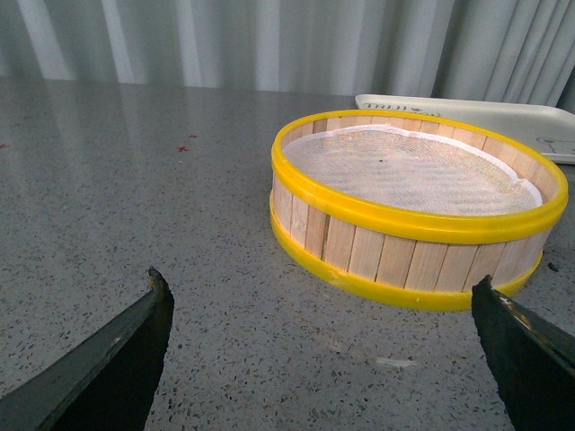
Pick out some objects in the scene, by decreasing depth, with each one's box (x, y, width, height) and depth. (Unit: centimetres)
1. white plastic tray: [356, 94, 219, 70], 58.7 cm
2. yellow rimmed wooden drum: [270, 110, 298, 201], 20.7 cm

